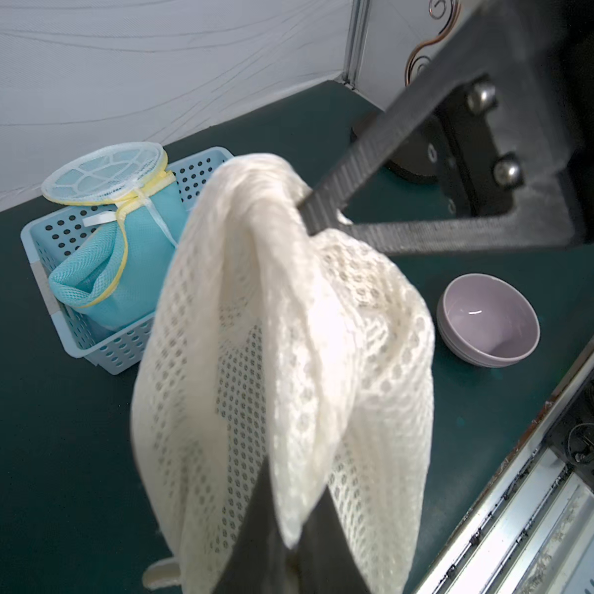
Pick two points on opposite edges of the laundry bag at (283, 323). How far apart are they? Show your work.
Physical size ≈ 9.3 cm
Opposite edges: (279, 532), (287, 162)
Size in pixels = √((287 − 279)² + (532 − 162)²) = 370 px
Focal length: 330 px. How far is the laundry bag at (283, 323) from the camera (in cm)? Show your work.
Distance from the camera = focal length × physical size / size in pixels = 330 × 9.3 / 370 = 8.3 cm
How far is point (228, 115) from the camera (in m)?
0.722
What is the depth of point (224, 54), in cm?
63.6
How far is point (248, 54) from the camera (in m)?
0.664
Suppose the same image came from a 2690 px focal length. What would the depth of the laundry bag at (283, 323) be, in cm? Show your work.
Distance from the camera = focal length × physical size / size in pixels = 2690 × 9.3 / 370 = 67.6 cm
